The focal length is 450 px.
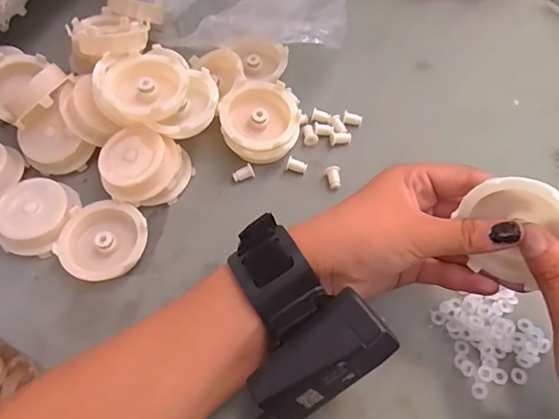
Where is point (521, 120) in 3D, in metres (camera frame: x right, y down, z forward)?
(0.202, -0.074, 0.375)

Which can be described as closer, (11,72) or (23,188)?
(23,188)

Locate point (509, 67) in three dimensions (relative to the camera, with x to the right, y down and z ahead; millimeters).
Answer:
(207, -128, 405)

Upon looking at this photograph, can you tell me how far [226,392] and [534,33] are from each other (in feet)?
1.385

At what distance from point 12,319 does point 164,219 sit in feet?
0.389

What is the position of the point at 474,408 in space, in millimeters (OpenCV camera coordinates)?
(115, 118, 266)

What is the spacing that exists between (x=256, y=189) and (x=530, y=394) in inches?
8.77

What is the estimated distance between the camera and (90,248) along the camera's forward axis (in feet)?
1.043

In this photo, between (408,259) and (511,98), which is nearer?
(408,259)

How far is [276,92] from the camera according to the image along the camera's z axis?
35.0 cm

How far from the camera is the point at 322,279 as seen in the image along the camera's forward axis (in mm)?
239

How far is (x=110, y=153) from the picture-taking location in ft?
1.046

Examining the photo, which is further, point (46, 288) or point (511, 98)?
point (511, 98)

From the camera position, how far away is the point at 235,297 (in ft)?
0.762

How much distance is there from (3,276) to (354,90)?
30.9 cm

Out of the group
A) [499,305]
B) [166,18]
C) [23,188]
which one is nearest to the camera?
[499,305]

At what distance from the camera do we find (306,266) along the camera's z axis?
0.233m

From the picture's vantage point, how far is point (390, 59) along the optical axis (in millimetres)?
411

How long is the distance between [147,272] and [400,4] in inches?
13.91

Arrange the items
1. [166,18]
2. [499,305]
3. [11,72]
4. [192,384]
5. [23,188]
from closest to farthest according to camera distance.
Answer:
[192,384]
[499,305]
[23,188]
[11,72]
[166,18]

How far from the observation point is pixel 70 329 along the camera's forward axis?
11.64 inches

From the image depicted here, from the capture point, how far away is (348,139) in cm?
35.9

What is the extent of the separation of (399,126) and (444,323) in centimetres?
16.6
